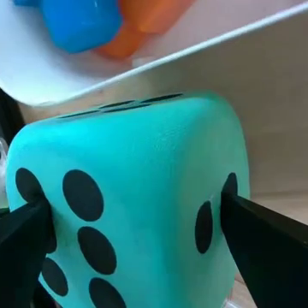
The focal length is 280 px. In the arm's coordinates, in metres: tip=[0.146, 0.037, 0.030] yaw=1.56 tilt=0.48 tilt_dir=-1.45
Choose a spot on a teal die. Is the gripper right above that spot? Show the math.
Teal die: at (128, 197)
Where the gripper would land: (139, 204)
Offset right in the picture ≈ 0.007 m (as if seen from straight overhead; perspective puts the point's pixel left of the landing spot)
Offset up in the picture ≈ 0.020 m
Picture right, in the arm's axes = (cos(yaw), sin(yaw)) = (cos(1.56), sin(1.56)) = (0.011, 1.000)
Picture up, in the arm's axes = (-sin(yaw), cos(yaw)) = (-1.000, 0.011)
Move = offset right × picture right + offset up × picture up = 0.007 × (0.011, 1.000) + 0.020 × (-1.000, 0.011) = (-0.020, 0.007) m
Target = tip + move = (0.146, 0.037) + (-0.020, 0.007) = (0.126, 0.044) m
Length of the move = √((-0.020)² + 0.007²) = 0.021 m
Lined up (within 0.02 m)? 0.021 ≥ 0.02, so no
